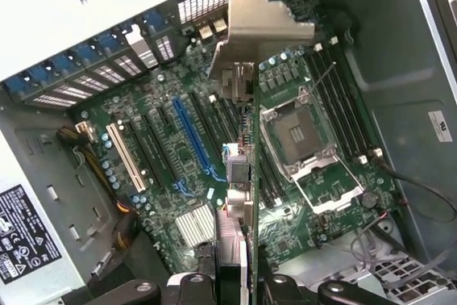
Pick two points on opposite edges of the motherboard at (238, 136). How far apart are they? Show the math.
Actual size ~ 29.3 cm
Opposite edges: (189, 44), (302, 253)
Size in pixels = sqrt((302 - 189)**2 + (253 - 44)**2) = 238 px
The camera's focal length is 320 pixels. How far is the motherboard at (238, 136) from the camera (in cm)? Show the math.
Depth = focal length * actual size / size in pixels = 320 * 29.3 / 238 = 39.4 cm
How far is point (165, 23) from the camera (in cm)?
26.4
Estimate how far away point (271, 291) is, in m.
0.102
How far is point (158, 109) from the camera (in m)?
0.368
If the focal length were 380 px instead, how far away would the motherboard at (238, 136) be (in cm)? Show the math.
Depth = focal length * actual size / size in pixels = 380 * 29.3 / 238 = 46.8 cm
